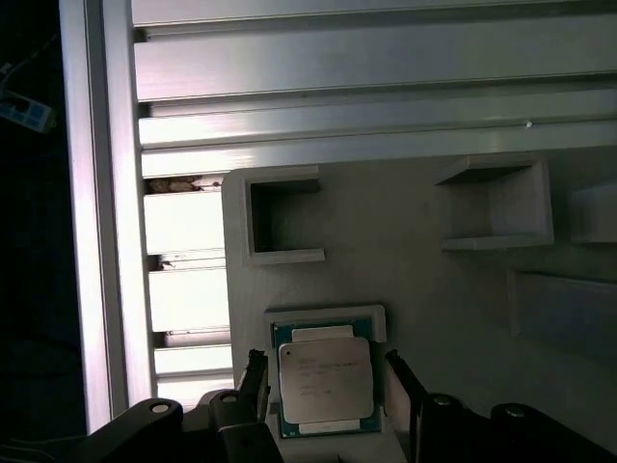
Seen from the camera, the grey holder block at (497, 195) lies at a depth of 0.184 m.
The grey holder block at (497, 195) is approximately 0.047 m in width.
